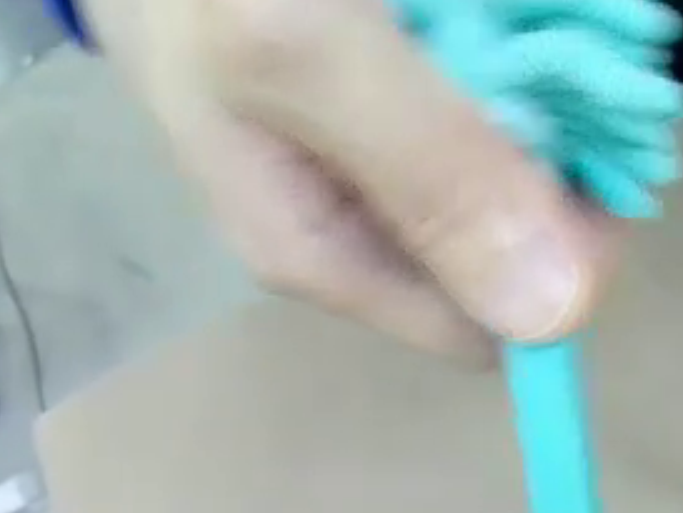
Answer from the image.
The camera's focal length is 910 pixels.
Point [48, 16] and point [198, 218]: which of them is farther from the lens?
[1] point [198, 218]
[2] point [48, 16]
[2]

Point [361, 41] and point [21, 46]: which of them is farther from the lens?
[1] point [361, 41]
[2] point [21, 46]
[2]

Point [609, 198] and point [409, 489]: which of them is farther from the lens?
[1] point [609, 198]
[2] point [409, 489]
[2]

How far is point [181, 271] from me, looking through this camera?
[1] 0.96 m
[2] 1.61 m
[2]

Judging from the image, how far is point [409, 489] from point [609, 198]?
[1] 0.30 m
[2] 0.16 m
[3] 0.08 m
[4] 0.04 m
[1]

